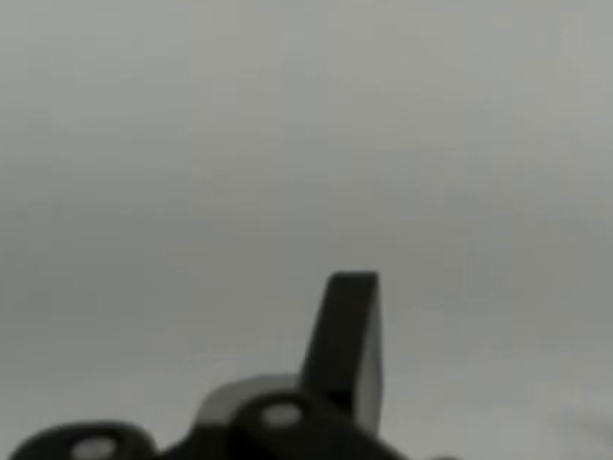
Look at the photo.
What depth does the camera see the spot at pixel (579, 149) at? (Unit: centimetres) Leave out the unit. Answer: 46.4
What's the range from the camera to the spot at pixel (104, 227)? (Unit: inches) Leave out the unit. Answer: 20.7
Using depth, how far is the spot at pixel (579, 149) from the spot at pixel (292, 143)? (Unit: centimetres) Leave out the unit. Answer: 12.9
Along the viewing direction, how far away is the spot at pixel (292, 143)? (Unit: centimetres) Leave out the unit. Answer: 48.6
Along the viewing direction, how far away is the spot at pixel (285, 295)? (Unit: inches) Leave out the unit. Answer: 20.9
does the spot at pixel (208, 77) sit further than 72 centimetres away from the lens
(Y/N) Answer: N
